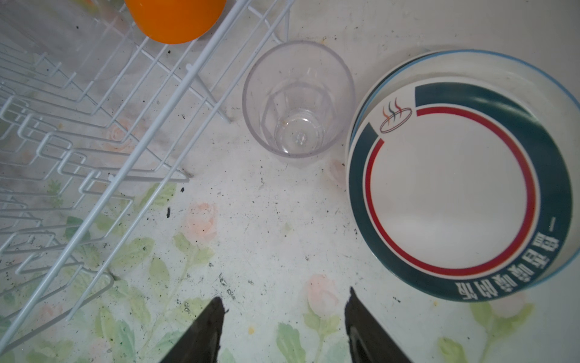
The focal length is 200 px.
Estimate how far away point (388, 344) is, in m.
0.07
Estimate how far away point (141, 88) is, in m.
0.26
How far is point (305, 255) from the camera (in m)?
0.23
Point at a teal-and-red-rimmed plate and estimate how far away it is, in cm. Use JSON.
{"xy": [462, 168], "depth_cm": 18.8}
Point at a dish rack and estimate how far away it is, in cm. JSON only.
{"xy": [95, 140], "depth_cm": 26.3}
